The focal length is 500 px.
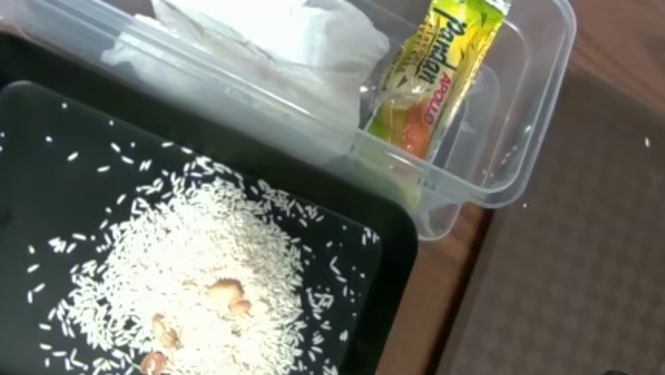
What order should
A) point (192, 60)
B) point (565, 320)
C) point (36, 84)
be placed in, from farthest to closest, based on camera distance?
point (565, 320), point (36, 84), point (192, 60)

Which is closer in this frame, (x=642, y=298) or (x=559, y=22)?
(x=559, y=22)

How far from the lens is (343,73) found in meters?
0.32

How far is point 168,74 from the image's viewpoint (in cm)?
27.9

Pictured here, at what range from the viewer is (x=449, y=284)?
33.2 cm

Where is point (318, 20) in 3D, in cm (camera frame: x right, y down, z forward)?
(-0.9, -10.9, 34.0)

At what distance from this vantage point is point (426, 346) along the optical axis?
1.046 ft

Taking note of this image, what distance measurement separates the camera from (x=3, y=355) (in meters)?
0.27

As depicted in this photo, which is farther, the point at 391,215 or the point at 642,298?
the point at 642,298

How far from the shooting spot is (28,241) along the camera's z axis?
0.941 feet

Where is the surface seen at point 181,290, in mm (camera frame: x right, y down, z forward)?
(-89, 61, 295)

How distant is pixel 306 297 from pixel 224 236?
62 mm

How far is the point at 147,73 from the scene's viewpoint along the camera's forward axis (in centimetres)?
28.7

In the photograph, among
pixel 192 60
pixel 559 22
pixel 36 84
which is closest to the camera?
pixel 192 60

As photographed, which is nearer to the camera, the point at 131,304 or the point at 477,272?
the point at 131,304

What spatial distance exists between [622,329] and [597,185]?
0.353 feet

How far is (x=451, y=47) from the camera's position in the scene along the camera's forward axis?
0.30 meters

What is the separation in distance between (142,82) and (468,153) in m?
0.21

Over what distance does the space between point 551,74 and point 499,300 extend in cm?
15.3

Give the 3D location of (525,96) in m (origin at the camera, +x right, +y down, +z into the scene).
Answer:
(0.110, -0.051, 0.284)

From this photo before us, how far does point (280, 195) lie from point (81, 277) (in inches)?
4.87

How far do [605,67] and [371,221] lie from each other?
0.793ft

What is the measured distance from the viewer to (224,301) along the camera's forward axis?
0.978ft
